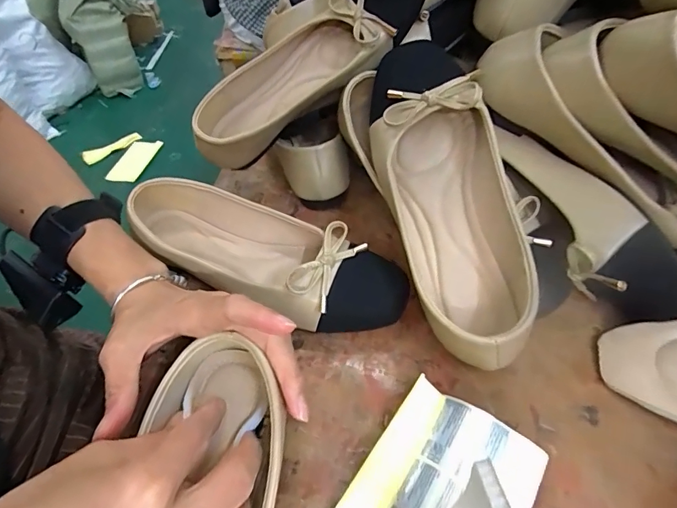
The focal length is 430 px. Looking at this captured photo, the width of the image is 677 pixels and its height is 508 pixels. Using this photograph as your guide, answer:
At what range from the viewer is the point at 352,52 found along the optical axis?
15.18 inches

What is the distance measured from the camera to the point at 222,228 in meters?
0.393

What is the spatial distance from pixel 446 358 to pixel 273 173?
263 mm

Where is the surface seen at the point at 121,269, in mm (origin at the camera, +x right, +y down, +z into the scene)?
(-159, 10, 302)

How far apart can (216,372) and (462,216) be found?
20.8 cm

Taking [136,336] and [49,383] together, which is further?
[49,383]

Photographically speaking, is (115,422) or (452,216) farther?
(452,216)

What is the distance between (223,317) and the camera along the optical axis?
9.27 inches

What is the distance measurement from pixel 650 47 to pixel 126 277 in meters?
0.363

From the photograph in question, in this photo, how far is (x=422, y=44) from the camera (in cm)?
33.1

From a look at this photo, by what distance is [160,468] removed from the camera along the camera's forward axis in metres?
0.182

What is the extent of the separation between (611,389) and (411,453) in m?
0.139

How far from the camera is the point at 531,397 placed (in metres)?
0.310

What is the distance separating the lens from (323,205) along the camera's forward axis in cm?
42.8

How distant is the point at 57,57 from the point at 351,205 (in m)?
1.997

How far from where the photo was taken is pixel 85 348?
0.393 meters

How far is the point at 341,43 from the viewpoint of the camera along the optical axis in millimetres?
390

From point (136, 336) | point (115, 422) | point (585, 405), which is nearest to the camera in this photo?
point (115, 422)

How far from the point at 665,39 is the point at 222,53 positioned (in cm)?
109.7

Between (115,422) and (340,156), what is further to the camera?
(340,156)

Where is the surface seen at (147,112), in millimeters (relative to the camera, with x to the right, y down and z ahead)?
(-933, -690, 1946)

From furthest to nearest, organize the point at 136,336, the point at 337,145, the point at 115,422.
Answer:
the point at 337,145
the point at 136,336
the point at 115,422

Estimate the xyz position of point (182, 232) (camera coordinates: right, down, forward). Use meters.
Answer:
(-0.145, -0.021, 0.383)
